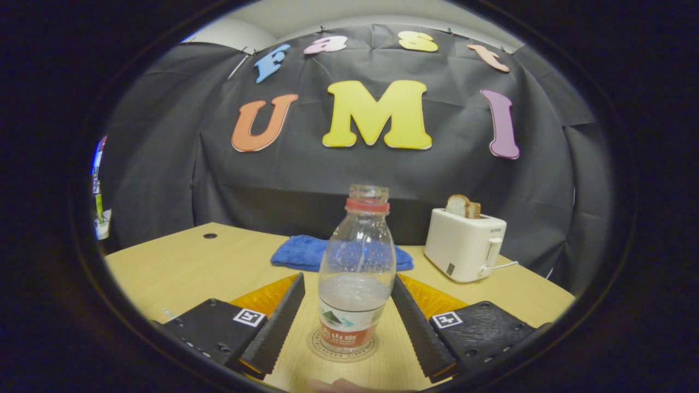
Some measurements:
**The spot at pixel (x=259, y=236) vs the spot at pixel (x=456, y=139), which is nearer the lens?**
Checking the spot at pixel (x=259, y=236) against the spot at pixel (x=456, y=139), the one with less depth is the spot at pixel (x=456, y=139).

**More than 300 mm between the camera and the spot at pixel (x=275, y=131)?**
yep

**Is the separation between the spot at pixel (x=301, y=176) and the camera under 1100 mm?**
yep

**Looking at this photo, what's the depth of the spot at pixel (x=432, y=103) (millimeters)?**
The z-distance from the camera to the spot at pixel (x=432, y=103) is 469 mm.

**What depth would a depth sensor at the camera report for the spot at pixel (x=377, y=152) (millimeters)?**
From the viewpoint of this photo, the spot at pixel (x=377, y=152) is 543 mm away.

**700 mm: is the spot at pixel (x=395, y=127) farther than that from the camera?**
nope

